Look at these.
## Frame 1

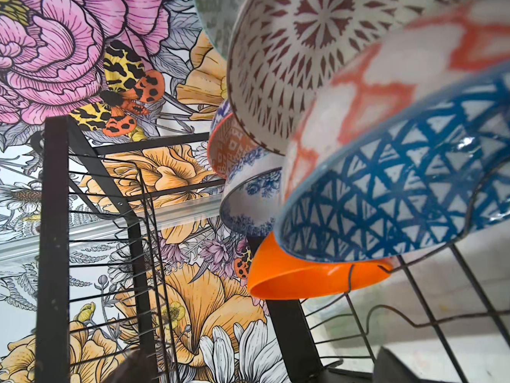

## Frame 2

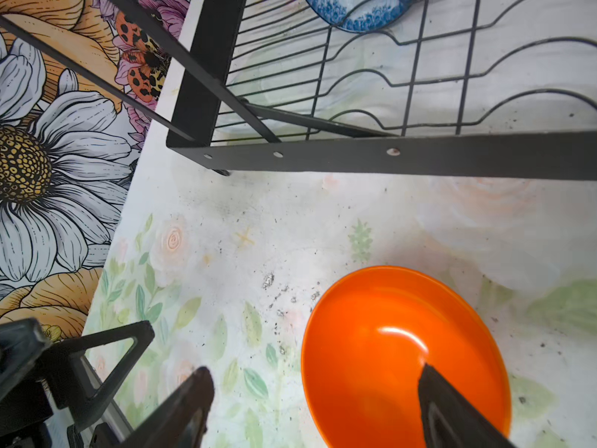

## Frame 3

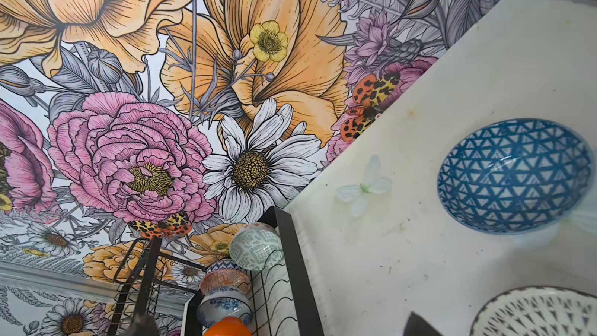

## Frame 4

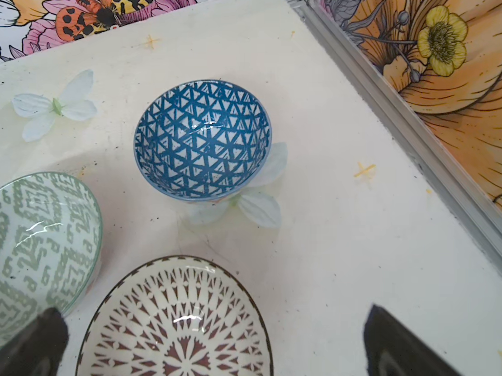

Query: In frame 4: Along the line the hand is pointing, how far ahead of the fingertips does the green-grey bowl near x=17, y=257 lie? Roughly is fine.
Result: The green-grey bowl near x=17, y=257 is 135 mm ahead.
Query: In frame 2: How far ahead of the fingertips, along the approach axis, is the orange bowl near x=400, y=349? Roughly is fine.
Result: Close to 67 mm.
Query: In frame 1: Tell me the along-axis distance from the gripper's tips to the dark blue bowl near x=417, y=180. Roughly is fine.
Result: 71 mm in the pointing direction.
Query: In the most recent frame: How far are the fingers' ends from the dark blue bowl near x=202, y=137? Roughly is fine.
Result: Estimated at 222 mm.
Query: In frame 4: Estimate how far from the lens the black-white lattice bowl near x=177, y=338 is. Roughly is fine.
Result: The depth is 221 mm.
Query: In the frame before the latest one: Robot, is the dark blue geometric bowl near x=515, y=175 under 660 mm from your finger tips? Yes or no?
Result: yes
